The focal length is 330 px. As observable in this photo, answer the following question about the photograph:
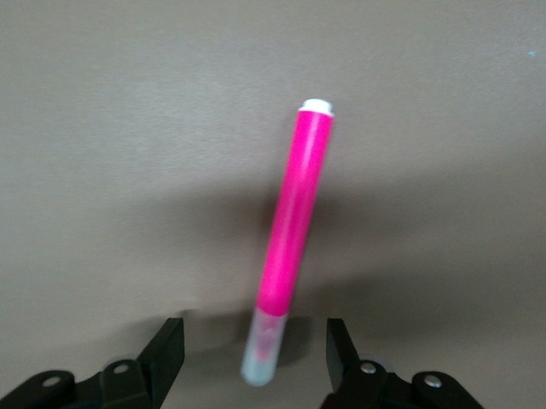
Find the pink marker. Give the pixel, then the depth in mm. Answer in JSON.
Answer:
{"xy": [294, 234], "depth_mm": 138}

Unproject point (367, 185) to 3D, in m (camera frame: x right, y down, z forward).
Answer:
(0.040, -0.010, 0.146)

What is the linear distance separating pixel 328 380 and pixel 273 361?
33 mm

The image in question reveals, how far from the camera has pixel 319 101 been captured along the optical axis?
134 millimetres

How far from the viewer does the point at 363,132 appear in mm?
142

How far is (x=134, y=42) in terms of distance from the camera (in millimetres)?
132

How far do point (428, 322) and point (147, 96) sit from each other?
164 mm

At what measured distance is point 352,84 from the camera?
0.453 ft

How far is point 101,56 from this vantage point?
13.2 cm

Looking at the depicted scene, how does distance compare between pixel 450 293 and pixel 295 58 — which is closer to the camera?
pixel 295 58

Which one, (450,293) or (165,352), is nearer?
(165,352)

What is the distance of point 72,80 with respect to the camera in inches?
5.24

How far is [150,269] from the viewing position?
5.81 inches

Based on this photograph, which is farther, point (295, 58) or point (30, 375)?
point (30, 375)

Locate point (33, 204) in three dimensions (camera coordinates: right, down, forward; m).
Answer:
(-0.104, -0.001, 0.141)

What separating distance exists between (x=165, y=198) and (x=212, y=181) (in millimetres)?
22

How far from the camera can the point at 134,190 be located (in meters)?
0.14

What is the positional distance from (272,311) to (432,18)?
14.0cm
